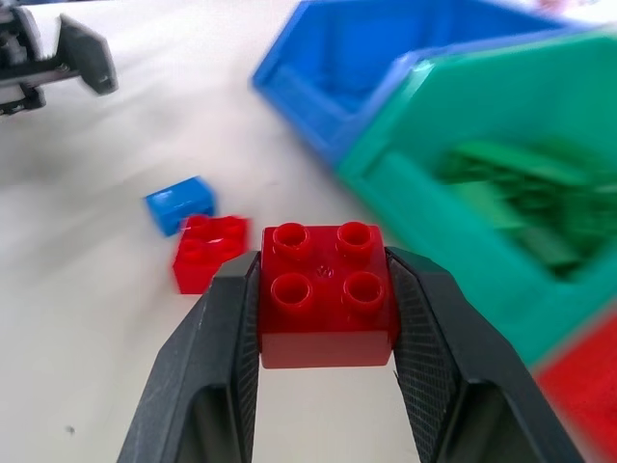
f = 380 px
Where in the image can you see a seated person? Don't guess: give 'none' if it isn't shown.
none
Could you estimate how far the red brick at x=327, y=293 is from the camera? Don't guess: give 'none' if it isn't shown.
0.087 m.
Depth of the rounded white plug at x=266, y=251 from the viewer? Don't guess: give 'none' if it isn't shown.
none
